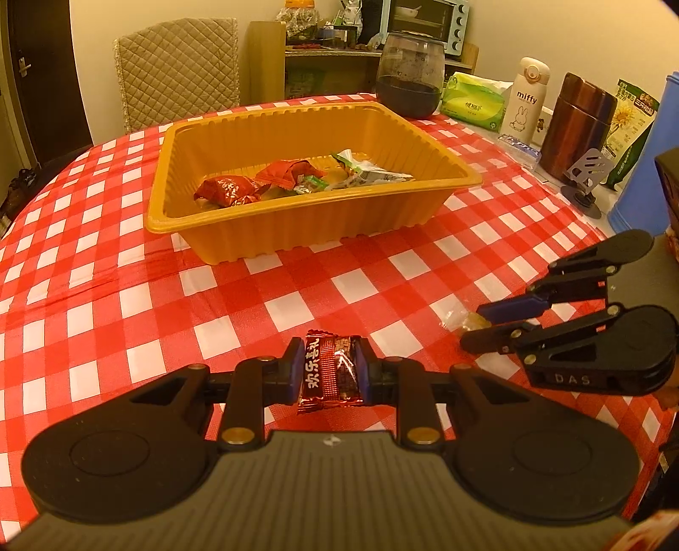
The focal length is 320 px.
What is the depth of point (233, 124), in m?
0.331
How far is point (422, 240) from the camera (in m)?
0.289
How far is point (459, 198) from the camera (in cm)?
34.7
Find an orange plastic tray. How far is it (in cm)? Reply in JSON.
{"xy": [237, 142], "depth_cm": 34.3}
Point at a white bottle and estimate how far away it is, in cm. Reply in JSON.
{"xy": [526, 98], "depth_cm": 43.6}
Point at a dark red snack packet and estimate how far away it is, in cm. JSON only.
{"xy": [284, 175], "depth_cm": 30.4}
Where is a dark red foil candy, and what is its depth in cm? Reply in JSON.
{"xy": [329, 381], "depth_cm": 12.6}
